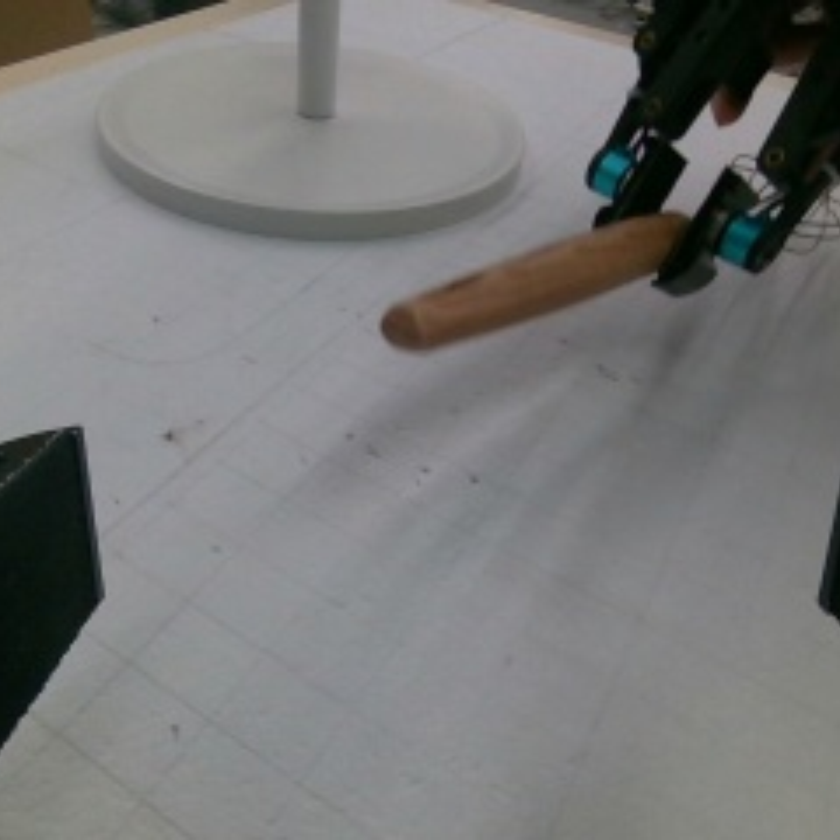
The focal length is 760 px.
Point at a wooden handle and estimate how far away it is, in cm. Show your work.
Pixel: (558, 274)
Opposite edges: (527, 253), (548, 312)
Apparent size = √((548 - 527)² + (312 - 253)²) = 63 px
True size ≈ 1.8 cm
Distance from the camera = focal length · true size / apparent size = 760 · 1.8 / 63 = 21.7 cm
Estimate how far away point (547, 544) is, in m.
0.208
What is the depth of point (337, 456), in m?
0.225
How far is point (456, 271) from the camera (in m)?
0.306
